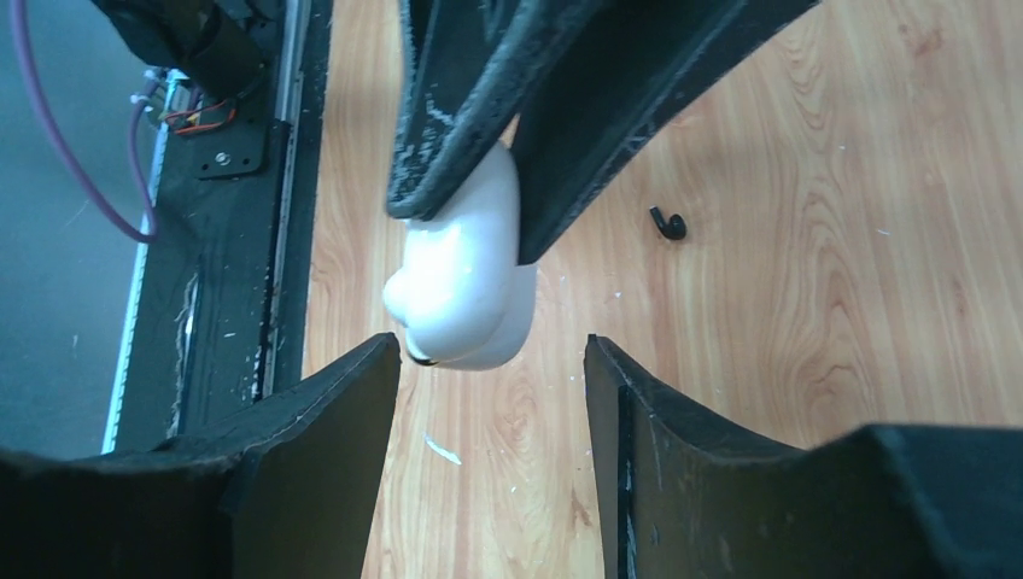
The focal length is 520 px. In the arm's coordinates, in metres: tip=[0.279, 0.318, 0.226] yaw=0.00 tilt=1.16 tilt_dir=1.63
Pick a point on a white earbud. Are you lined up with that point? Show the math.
White earbud: at (460, 292)
Where the gripper would land, going straight down: (485, 349)
Gap right in the image ≈ 0.006 m (as if seen from straight overhead; perspective puts the point's pixel left of the landing spot)
Gap up in the image ≈ 0.002 m
Image right, in the arm's axes = (cos(yaw), sin(yaw)) = (cos(0.00), sin(0.00)) = (1.000, 0.000)
Image up, in the arm's axes = (-sin(yaw), cos(yaw)) = (0.000, 1.000)
Move = gap right × image right + gap up × image up = 0.006 × (1.000, 0.000) + 0.002 × (0.000, 1.000) = (0.006, 0.002) m
Goal = tip + move = (0.279, 0.318) + (0.006, 0.002) = (0.285, 0.320) m
Distance to move = √(0.006² + 0.002²) = 0.006 m
Lined up (within 0.02 m)? 0.006 < 0.02, so yes
